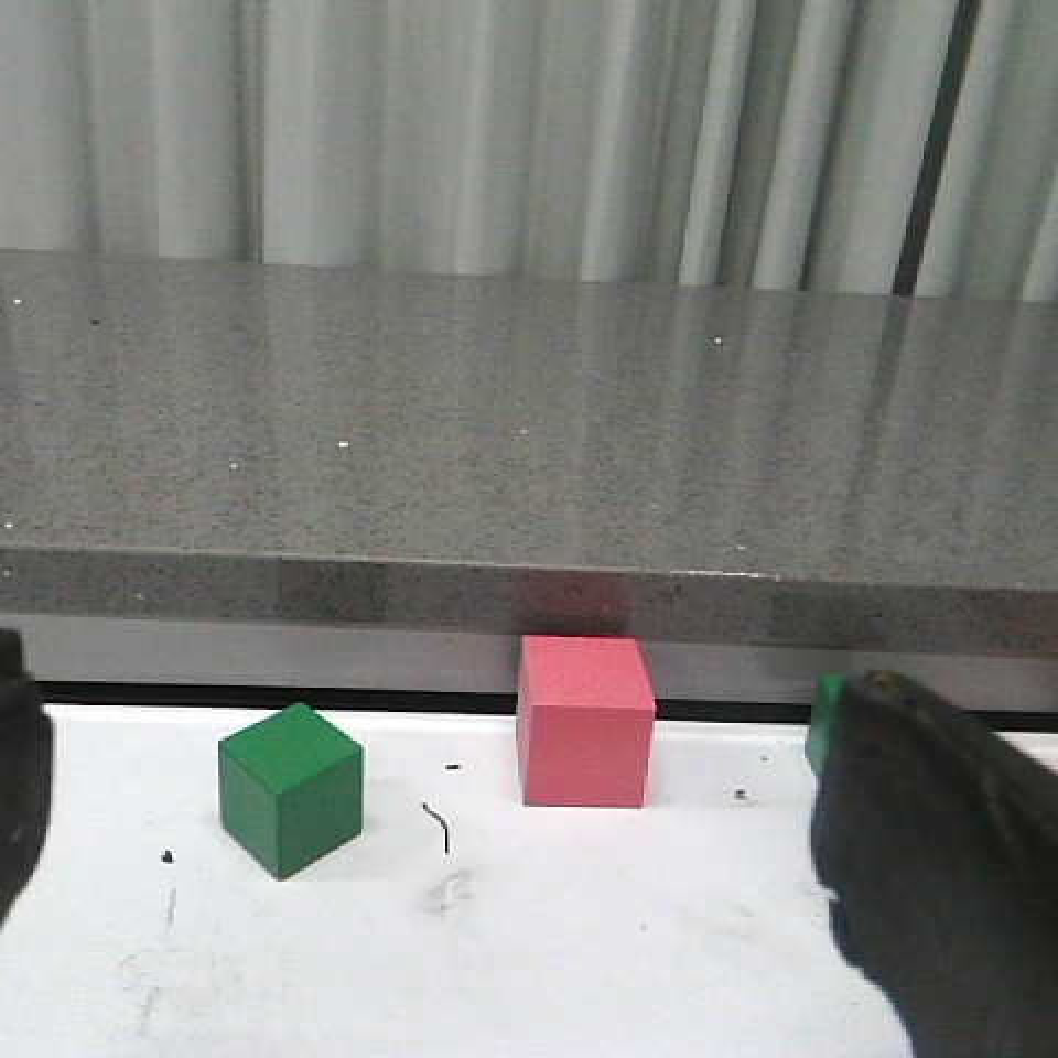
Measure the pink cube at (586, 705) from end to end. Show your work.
Real span ≈ 8.2 cm
Edges: (586, 638), (586, 805)
Span in the image = 805 − 638 = 167 px
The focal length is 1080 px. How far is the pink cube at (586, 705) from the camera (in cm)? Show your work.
Distance = focal length × real span / span in the image = 1080 × 8.2 / 167 = 53.0 cm
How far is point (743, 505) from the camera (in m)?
0.64
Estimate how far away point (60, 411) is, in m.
0.72
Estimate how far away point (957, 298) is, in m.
1.12
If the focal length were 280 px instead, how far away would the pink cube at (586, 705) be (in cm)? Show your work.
Distance = focal length × real span / span in the image = 280 × 8.2 / 167 = 13.7 cm
